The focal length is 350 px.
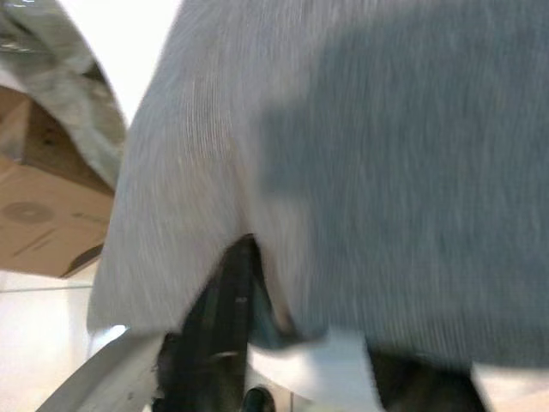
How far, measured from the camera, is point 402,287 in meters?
0.066

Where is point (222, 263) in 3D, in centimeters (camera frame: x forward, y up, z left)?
(8.9, -1.6, 1.3)

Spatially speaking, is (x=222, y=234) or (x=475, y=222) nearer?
(x=475, y=222)

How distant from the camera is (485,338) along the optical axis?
6.2cm

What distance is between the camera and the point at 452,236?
0.208 feet

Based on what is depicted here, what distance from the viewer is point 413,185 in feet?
0.218

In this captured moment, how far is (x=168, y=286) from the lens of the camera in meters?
0.116

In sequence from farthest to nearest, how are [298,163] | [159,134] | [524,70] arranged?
[159,134] > [298,163] > [524,70]

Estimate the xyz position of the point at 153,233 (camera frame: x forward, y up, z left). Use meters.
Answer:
(0.122, -0.011, 0.041)

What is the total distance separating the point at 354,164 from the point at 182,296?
2.81 inches

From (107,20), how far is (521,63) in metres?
0.284

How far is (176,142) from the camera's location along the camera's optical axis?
4.69 inches

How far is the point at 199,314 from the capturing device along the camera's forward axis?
7.9 cm

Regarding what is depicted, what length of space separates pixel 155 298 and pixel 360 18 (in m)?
0.103

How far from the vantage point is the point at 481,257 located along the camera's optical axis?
0.062 metres

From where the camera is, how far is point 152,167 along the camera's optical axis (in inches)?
4.92

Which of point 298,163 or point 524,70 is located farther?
point 298,163

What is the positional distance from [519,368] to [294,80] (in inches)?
3.05

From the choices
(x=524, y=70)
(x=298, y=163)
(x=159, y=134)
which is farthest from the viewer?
(x=159, y=134)

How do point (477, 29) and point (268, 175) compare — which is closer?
point (477, 29)

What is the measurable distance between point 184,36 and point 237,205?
0.073 m

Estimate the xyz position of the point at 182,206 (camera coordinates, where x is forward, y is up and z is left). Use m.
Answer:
(0.118, -0.002, 0.031)
